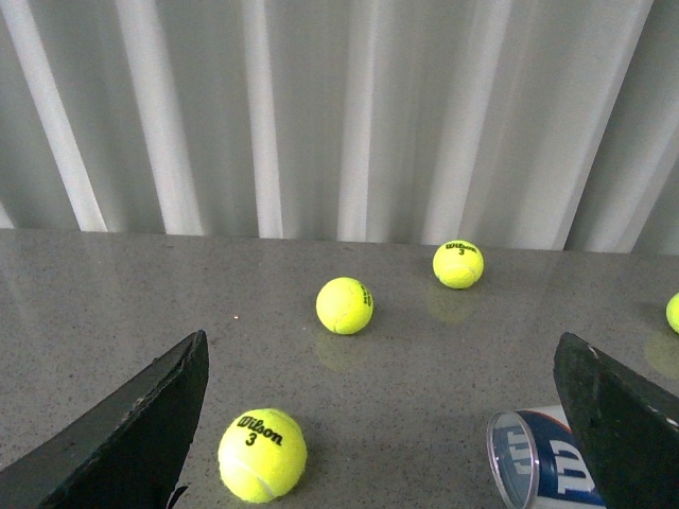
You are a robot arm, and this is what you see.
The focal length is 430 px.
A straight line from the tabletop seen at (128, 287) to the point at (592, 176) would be 70.8 cm long.
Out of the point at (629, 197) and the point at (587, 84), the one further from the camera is the point at (629, 197).
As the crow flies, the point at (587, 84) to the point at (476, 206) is 22.1 cm.
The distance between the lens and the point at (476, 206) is 67.9 cm.
